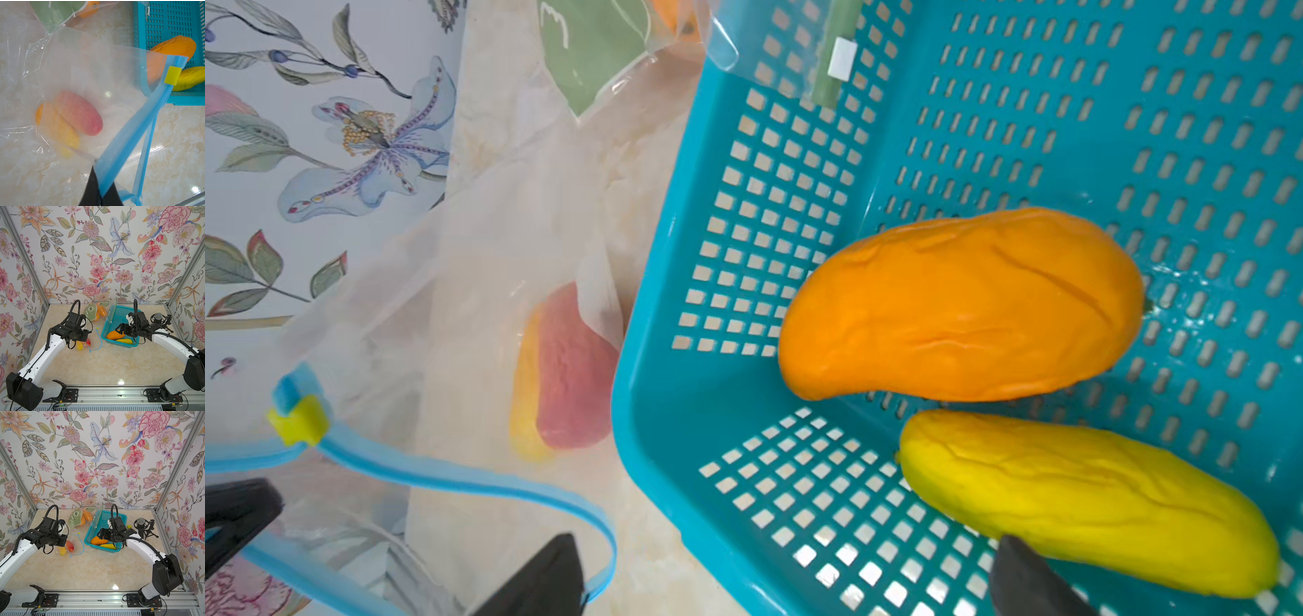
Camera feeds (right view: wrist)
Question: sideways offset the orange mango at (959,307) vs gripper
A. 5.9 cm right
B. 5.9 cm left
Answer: A.

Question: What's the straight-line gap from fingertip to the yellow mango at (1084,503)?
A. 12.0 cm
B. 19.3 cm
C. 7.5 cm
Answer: A.

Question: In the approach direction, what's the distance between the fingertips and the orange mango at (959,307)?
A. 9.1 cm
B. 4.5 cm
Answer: A.

